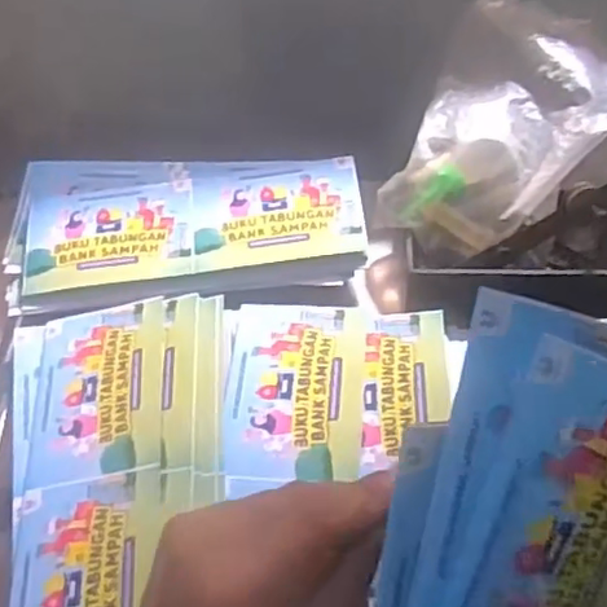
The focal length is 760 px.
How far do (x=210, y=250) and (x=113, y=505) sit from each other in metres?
0.235

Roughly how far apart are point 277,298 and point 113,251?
156 millimetres

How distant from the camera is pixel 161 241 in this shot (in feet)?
2.247

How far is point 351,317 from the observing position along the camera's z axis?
2.097 ft

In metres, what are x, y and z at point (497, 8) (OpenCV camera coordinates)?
(0.183, -0.279, 0.705)

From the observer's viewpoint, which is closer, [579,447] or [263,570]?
[263,570]

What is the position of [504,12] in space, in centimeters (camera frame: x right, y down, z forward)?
(18.9, -27.5, 70.5)

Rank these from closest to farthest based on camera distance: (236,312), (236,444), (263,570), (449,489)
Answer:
(263,570), (449,489), (236,444), (236,312)

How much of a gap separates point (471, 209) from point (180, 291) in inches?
10.35

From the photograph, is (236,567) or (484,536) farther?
(484,536)

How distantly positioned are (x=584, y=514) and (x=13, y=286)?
53.6 cm

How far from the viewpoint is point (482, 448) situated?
0.295m

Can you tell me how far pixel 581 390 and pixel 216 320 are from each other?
0.376 metres

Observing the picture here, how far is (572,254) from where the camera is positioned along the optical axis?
0.681 m

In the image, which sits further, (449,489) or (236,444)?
(236,444)

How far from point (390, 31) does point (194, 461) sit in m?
0.491

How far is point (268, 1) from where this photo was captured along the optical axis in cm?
76.8

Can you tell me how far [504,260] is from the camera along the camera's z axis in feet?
2.131

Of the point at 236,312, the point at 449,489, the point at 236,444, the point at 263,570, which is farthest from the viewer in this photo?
the point at 236,312

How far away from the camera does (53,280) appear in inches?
26.65

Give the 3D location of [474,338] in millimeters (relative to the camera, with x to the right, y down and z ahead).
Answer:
(66, 13, 296)

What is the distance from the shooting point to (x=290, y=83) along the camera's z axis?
80.9 cm

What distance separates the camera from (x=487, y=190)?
0.654 metres
